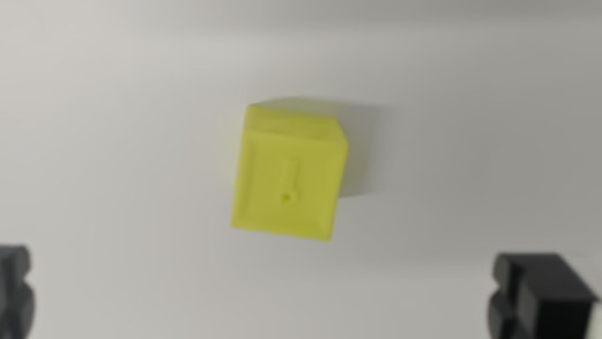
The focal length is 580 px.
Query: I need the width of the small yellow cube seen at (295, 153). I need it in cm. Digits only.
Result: 5.3
